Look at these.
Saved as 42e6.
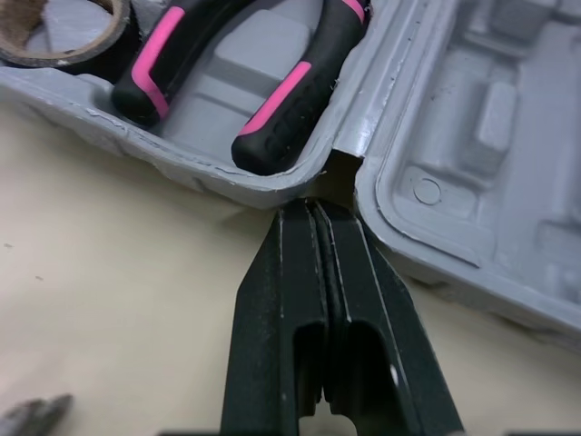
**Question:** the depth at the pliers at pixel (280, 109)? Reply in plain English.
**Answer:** I'd estimate 9.0 cm.

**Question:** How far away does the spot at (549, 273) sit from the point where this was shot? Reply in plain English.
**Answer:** Approximately 8.7 cm.

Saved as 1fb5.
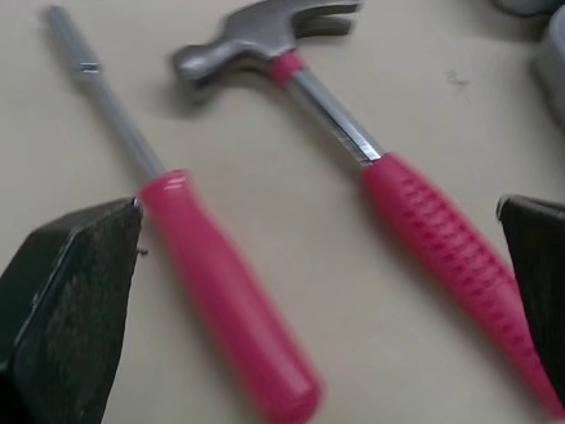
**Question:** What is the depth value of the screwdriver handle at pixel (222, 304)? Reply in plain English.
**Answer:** I'd estimate 14.6 cm.

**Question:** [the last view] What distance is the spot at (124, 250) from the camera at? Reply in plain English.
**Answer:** Somewhere near 9.1 cm.

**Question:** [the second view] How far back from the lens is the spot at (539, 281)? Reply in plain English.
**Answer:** 8.2 cm or so.

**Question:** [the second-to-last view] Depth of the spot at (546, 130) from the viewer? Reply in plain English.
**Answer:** Somewhere near 10.5 cm.

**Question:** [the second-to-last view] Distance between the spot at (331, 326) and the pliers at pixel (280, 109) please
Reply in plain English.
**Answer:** That's roughly 5.6 cm.

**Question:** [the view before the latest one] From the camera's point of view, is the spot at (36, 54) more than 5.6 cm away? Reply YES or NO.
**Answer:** YES

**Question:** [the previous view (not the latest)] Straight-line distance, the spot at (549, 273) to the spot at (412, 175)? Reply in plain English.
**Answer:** Looks like 4.1 cm.

